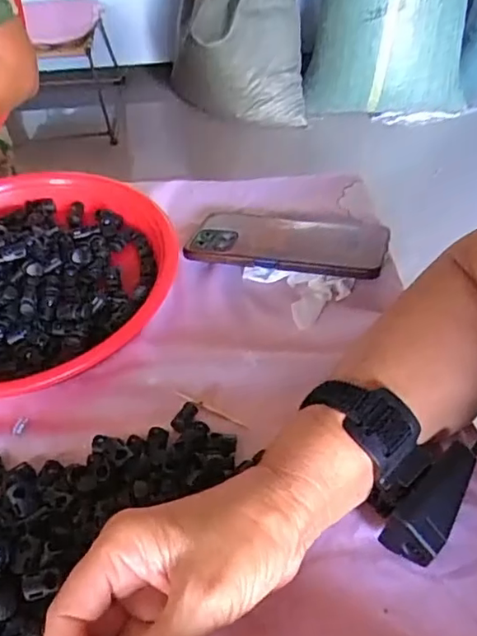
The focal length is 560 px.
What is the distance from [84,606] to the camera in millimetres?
224

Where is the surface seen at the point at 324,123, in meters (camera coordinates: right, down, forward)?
(0.243, -0.548, 1.651)

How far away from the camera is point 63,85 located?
1877mm

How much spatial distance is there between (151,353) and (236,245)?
0.407 ft

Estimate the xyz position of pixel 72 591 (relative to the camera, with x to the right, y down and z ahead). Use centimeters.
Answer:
(-7.1, 11.7, 22.5)

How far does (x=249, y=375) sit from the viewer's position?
392 mm

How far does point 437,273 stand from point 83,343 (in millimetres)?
250

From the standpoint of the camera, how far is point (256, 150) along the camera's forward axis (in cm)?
168.6

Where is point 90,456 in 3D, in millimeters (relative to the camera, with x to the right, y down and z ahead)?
(-94, 88, 342)

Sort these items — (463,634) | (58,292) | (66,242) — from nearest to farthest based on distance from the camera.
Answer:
(463,634) → (58,292) → (66,242)

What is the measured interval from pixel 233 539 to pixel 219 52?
57.48 inches

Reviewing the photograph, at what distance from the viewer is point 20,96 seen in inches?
27.16

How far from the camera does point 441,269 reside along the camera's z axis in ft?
1.220

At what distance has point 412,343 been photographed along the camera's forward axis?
325 mm

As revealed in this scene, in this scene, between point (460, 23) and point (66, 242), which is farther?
point (460, 23)

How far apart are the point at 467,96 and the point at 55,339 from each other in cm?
154.9

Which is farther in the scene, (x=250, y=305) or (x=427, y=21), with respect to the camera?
(x=427, y=21)

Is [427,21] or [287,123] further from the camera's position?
[287,123]

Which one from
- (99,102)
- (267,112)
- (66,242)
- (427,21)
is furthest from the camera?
(99,102)

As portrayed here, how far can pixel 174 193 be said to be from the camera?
54.9 cm

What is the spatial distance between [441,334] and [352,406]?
0.246 feet

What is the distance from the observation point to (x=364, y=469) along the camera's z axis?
0.290 metres

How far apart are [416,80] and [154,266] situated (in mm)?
1324
